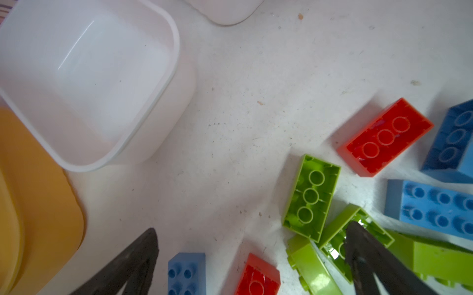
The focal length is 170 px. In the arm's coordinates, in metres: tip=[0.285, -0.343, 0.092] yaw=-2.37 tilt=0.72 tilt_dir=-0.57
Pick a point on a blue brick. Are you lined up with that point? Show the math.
Blue brick: pixel (186, 273)
Where the gripper would land if it went straight down: (251, 215)
Error right in the image ≈ -0.061 m
Error up in the image ≈ -0.047 m
Image right, in the arm's axes = (cos(yaw), sin(yaw)) = (cos(-2.37), sin(-2.37)) = (-0.717, -0.697)
Image up, in the arm's axes = (-sin(yaw), cos(yaw)) = (0.697, -0.717)
Move = error right * image right + error up * image up = -0.061 * (-0.717, -0.697) + (-0.047) * (0.697, -0.717) = (0.011, 0.076) m
Goal = tip + move = (0.285, -0.343) + (0.011, 0.076) = (0.296, -0.267) m
Distance to move = sqrt(0.011^2 + 0.076^2) = 0.077 m
Lined up (within 0.02 m)? 0.077 >= 0.02, so no
